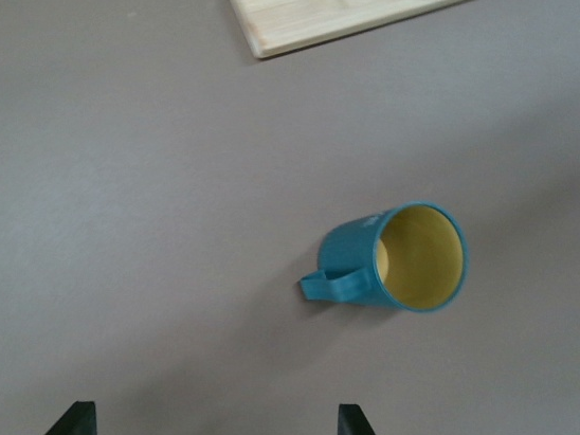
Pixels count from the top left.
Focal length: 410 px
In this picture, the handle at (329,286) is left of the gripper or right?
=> right
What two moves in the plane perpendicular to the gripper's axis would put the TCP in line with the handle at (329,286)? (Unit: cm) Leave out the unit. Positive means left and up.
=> [-7.3, 2.8]
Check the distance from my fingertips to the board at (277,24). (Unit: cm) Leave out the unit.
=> 33.6
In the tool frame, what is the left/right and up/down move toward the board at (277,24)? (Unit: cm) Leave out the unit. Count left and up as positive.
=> [-3.9, 25.0]
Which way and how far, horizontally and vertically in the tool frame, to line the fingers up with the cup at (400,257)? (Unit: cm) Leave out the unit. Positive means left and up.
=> [-14.3, 4.5]
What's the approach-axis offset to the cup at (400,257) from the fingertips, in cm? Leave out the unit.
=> 19.0
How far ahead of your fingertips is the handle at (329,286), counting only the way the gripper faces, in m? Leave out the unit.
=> 0.141
